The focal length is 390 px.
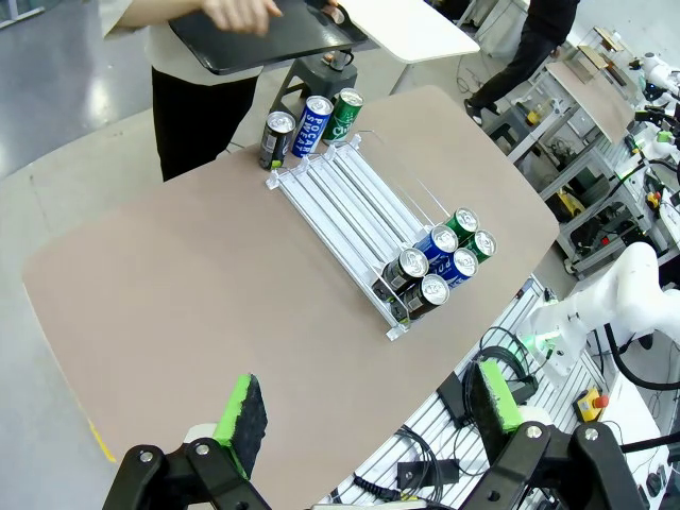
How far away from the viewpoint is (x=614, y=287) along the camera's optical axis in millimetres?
757

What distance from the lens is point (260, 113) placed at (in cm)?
201.3

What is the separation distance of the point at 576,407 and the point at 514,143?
2321 millimetres

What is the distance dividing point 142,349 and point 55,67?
7.472 feet

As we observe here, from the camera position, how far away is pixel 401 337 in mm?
681

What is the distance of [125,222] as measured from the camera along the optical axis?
590 millimetres

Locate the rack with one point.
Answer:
(351, 196)

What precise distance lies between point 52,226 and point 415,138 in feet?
4.995

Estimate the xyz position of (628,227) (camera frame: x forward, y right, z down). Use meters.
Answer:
(2.115, 1.990, -0.215)

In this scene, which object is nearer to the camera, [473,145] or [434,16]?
[473,145]

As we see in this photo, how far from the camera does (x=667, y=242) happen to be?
1684mm

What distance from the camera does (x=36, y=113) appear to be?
1530mm

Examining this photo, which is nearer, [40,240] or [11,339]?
[11,339]

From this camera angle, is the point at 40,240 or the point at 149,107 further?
the point at 149,107

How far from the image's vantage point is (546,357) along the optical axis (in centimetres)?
92.2

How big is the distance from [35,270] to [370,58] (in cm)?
283.8

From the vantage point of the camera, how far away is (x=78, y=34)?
1.847 metres

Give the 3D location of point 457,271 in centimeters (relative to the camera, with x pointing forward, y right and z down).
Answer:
(60.9, 19.3, 2.0)
